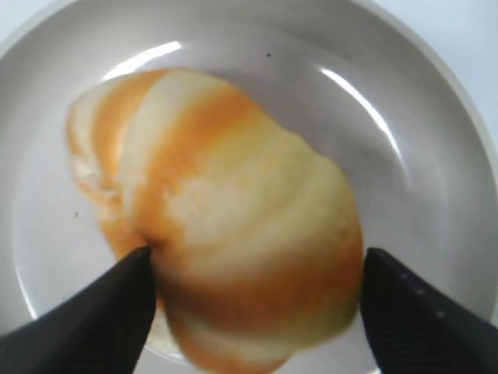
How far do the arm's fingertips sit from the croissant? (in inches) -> 1.0 inches
